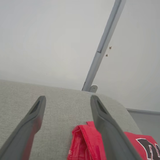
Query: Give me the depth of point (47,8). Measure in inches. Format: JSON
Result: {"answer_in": 14.2}
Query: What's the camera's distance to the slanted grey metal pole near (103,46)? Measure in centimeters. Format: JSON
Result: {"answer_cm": 50.9}
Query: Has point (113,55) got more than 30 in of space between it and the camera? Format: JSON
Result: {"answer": false}
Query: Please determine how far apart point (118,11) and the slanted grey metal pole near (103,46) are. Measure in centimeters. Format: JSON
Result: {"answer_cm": 14.0}
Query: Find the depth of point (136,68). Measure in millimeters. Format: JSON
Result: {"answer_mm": 642}
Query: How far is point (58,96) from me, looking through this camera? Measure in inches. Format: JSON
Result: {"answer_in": 13.9}
